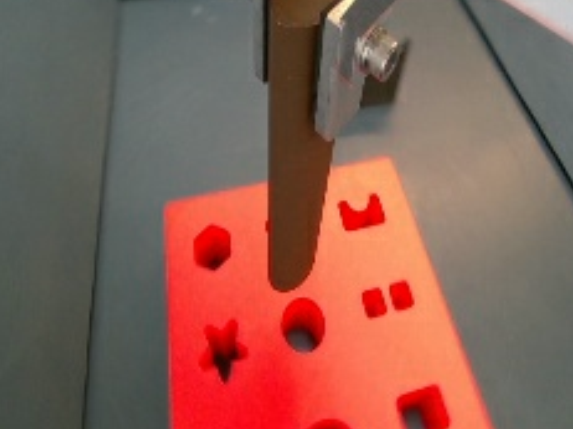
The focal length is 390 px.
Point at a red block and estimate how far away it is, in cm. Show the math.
Location: (455, 340)
Edge pixels: (170, 328), (450, 318)
Apparent size = √((450 - 170)² + (328 - 318)²) = 280 px
True size ≈ 22.8 cm
Depth = focal length · true size / apparent size = 390 · 22.8 / 280 = 31.8 cm
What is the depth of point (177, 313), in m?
0.314
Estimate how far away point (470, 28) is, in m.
0.579
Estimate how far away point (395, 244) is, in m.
0.350
